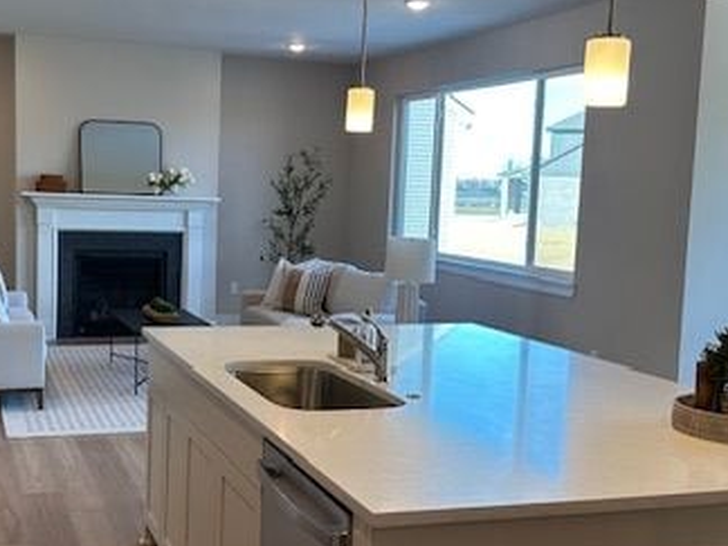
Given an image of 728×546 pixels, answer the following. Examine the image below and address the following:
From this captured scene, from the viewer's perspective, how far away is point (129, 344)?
321 inches

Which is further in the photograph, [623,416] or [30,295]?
[30,295]

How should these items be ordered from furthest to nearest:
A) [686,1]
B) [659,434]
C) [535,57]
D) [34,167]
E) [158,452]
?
[34,167], [535,57], [686,1], [158,452], [659,434]

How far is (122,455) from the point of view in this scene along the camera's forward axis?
4.91m

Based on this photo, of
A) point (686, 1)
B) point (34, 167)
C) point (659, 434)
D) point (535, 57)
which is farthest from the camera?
point (34, 167)

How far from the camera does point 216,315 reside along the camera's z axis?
363 inches

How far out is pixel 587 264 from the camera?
20.7 ft

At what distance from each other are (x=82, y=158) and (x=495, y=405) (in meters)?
6.27

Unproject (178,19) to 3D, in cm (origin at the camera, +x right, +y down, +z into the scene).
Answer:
(-137, -186, 699)

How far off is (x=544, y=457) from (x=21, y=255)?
6.79m

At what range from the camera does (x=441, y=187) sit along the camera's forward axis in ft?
27.2

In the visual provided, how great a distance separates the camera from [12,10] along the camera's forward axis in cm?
664

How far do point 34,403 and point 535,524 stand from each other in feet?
15.1

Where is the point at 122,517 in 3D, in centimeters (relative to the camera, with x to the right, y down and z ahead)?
(-103, 104, 402)

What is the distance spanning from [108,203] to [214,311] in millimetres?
1617

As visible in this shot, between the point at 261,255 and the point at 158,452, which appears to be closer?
the point at 158,452

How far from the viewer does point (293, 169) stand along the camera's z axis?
30.7 feet

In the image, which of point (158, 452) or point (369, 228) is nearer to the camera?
point (158, 452)

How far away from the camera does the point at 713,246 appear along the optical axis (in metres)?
5.57

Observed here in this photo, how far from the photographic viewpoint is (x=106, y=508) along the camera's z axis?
4111 millimetres

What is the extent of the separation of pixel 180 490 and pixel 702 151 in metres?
3.60

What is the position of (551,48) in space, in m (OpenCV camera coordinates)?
(1.24, -1.51, 6.65)

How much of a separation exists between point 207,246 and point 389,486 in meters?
6.95
